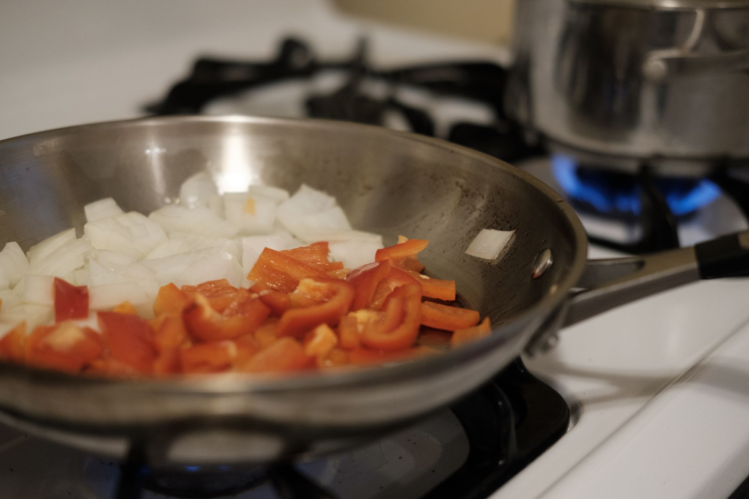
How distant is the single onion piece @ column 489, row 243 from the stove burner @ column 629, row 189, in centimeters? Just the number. 17.7
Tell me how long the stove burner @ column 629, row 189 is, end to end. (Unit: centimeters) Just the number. 8.9
